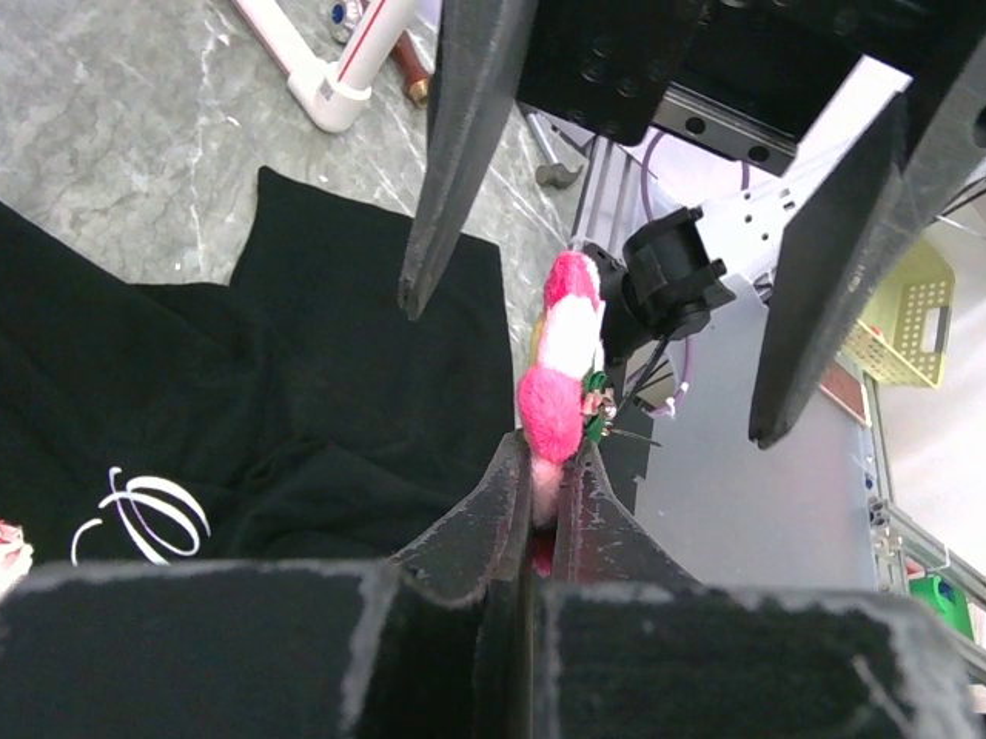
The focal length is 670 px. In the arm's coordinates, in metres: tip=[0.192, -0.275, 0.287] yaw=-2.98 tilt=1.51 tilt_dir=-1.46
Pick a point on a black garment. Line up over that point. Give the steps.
Black garment: at (139, 407)
Where the gripper would land: (230, 652)
Gap right in the picture ~ -0.078 m
Gap up in the picture ~ 0.108 m
Picture right, in the arm's axes = (cos(yaw), sin(yaw)) = (cos(-2.98), sin(-2.98)) = (-0.987, -0.161)
Picture up, in the arm's axes = (-sin(yaw), cos(yaw)) = (0.161, -0.987)
Move = gap right * picture right + gap up * picture up = -0.078 * (-0.987, -0.161) + 0.108 * (0.161, -0.987) = (0.094, -0.094) m
New position = tip + move = (0.192, -0.275) + (0.094, -0.094) = (0.286, -0.369) m
Length of the move = sqrt(0.094**2 + (-0.094)**2) = 0.133 m
Already lined up (within 0.02 m)? 0.133 >= 0.02, so no
